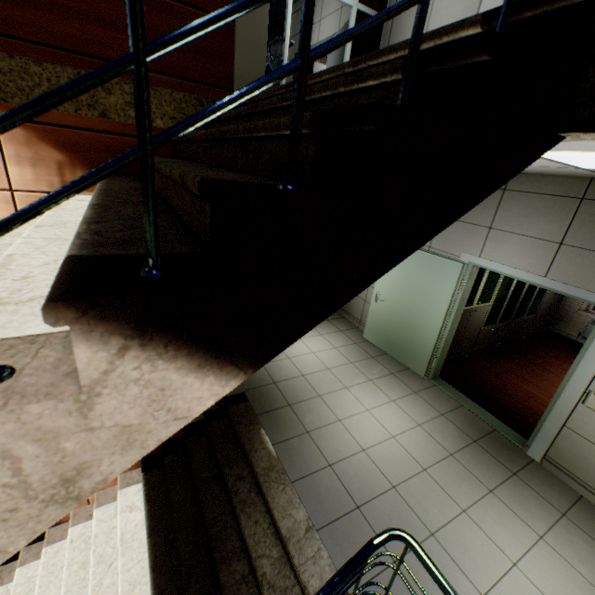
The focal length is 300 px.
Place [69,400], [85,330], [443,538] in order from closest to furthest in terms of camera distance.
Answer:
[85,330] < [69,400] < [443,538]

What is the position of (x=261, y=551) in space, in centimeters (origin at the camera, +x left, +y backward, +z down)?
(32, -269, 230)

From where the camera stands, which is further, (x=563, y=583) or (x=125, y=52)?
(x=563, y=583)

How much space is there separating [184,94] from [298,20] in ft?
23.3

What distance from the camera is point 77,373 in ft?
1.81

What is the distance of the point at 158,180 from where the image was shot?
1.60 m

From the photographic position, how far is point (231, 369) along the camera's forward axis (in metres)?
0.64

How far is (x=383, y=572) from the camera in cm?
251

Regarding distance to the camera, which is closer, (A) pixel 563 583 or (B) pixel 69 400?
(B) pixel 69 400

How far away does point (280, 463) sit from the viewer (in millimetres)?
3320

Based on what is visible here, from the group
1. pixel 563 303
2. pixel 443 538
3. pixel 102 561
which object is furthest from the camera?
pixel 563 303

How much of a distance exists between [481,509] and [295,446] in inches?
80.4

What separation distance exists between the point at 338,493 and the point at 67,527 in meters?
3.47

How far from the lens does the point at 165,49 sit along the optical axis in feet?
1.48

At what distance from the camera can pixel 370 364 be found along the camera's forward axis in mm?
5277

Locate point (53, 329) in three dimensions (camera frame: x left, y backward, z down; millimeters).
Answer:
(549, -669, 72)

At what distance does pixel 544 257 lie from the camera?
351 centimetres

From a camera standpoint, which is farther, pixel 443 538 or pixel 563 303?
pixel 563 303

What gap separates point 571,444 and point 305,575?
3330 mm

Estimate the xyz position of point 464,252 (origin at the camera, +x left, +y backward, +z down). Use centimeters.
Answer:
(-243, -434, -66)

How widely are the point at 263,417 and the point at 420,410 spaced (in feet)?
7.55

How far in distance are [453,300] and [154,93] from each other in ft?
14.6

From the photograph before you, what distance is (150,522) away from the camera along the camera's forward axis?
128 inches
